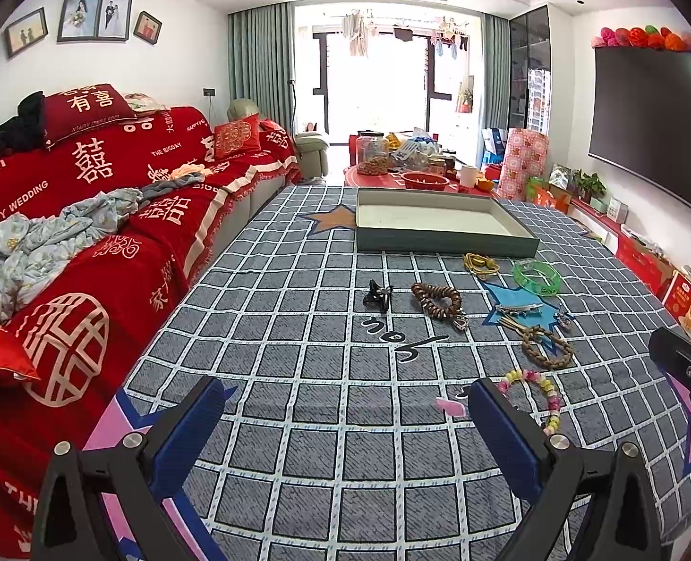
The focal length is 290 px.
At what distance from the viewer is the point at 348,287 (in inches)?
13.11

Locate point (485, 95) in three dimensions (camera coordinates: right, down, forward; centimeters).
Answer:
(167.4, -226.4, 270.4)

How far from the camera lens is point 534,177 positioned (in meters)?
2.23

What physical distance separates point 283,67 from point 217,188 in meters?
2.58

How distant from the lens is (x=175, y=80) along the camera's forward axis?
1783mm

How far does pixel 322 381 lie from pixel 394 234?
0.781 feet

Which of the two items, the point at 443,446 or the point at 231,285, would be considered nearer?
the point at 443,446

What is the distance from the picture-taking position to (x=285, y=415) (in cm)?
19.4

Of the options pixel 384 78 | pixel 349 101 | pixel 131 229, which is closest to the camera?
pixel 131 229

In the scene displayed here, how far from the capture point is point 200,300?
1.025 feet

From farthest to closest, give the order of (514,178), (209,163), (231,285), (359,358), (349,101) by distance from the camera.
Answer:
(349,101) → (514,178) → (209,163) → (231,285) → (359,358)

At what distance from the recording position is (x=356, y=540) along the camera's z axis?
0.12m

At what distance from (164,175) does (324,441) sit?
1.80 meters

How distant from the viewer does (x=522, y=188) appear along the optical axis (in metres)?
2.35

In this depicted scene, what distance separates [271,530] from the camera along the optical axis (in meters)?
0.12

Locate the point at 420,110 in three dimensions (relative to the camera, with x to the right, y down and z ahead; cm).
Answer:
(124.4, -285.1, 416.7)

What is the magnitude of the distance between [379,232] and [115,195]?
1.03 m

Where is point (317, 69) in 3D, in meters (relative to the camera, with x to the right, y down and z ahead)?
(-0.451, -3.486, 3.860)

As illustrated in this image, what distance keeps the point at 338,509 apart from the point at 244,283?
27.6 cm

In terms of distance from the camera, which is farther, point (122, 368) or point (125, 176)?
point (125, 176)

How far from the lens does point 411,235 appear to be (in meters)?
0.39

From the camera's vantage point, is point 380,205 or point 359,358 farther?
point 380,205

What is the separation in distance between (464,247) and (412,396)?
26.1 centimetres
